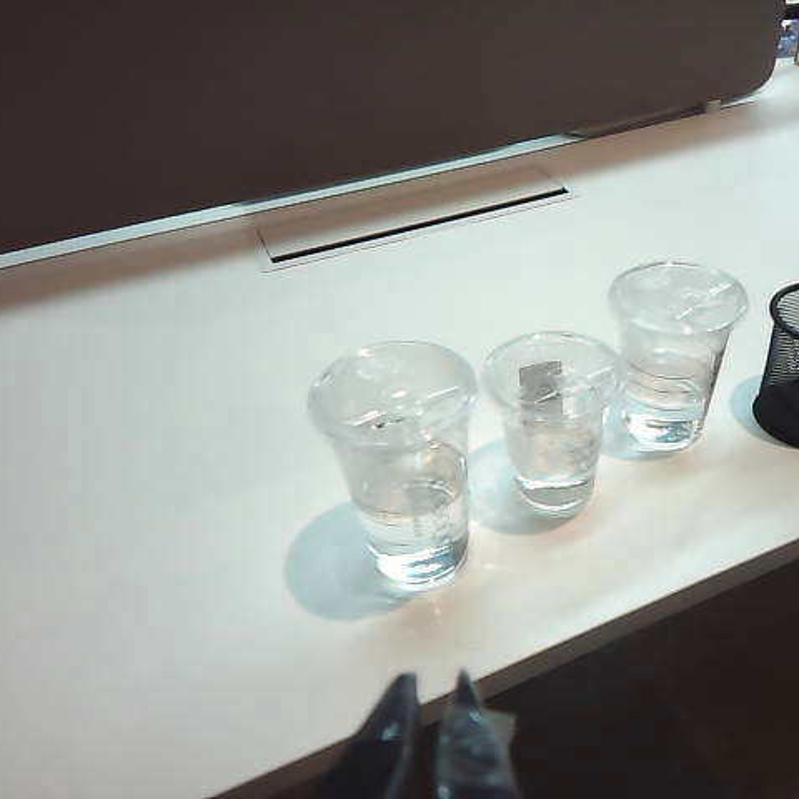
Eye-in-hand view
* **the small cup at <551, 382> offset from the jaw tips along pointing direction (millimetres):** 376
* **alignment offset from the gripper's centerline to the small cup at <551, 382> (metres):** right 0.03, down 0.15
